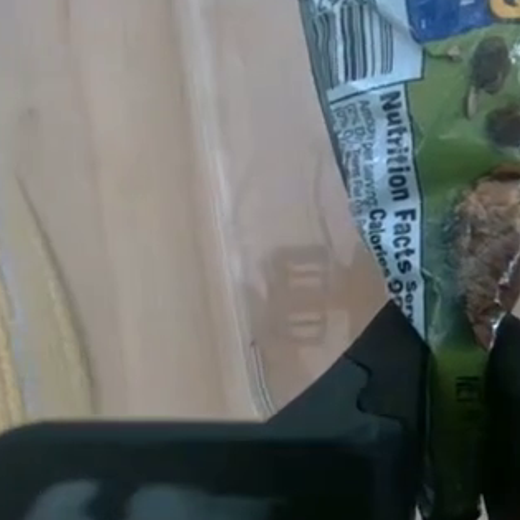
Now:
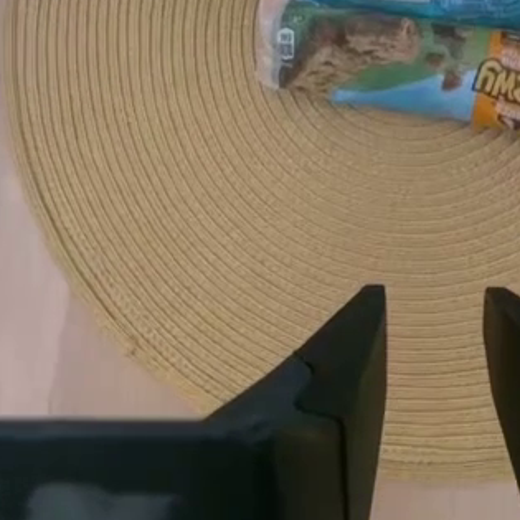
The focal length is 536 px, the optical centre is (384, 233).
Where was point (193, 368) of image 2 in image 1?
out of view
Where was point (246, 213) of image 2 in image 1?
out of view
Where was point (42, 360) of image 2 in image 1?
out of view
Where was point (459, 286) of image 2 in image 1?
out of view
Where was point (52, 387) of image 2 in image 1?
out of view
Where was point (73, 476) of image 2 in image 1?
on the gripper
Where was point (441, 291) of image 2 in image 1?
out of view
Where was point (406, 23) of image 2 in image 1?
out of view
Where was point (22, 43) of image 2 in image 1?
out of view
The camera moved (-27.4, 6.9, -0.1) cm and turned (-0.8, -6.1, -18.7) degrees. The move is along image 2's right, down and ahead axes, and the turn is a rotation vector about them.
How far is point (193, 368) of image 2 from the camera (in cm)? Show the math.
Match in image 1: out of view, so can't triangulate
Depth ≈ 21.4 cm
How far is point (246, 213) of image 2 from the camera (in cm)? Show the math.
Match in image 1: out of view, so can't triangulate
Depth ≈ 21.2 cm
